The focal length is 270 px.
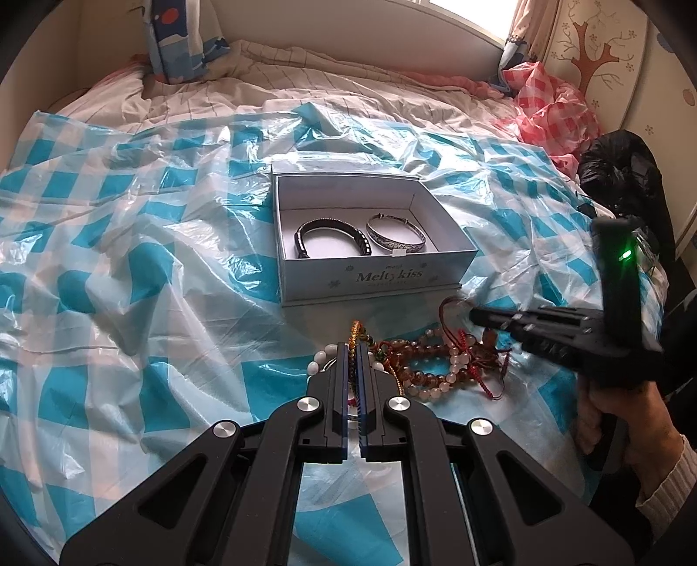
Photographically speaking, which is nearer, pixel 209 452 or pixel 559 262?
pixel 209 452

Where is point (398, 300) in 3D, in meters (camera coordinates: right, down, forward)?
(0.047, 0.015, 0.240)

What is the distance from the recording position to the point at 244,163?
0.359m

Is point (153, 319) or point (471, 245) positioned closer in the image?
point (153, 319)

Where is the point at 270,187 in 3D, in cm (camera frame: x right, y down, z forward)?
(-9.8, -12.3, 32.1)

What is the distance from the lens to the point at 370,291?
234 mm

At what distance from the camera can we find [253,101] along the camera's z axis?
1.742ft

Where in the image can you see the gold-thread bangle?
(356,330)

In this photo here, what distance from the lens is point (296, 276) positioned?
7.80 inches

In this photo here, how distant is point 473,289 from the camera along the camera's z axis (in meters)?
0.261

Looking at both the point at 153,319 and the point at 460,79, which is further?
the point at 460,79

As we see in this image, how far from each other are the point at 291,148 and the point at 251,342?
0.362 m

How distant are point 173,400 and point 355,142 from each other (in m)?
0.472

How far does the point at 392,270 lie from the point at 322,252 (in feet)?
0.253

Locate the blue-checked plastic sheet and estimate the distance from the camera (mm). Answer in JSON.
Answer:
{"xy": [131, 261], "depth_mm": 185}

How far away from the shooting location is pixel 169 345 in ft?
0.498

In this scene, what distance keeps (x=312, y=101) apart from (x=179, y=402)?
0.599 meters

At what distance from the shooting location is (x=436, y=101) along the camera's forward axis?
728 mm

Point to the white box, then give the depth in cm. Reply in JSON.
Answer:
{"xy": [375, 279], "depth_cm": 22.2}

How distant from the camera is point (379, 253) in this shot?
0.901 ft
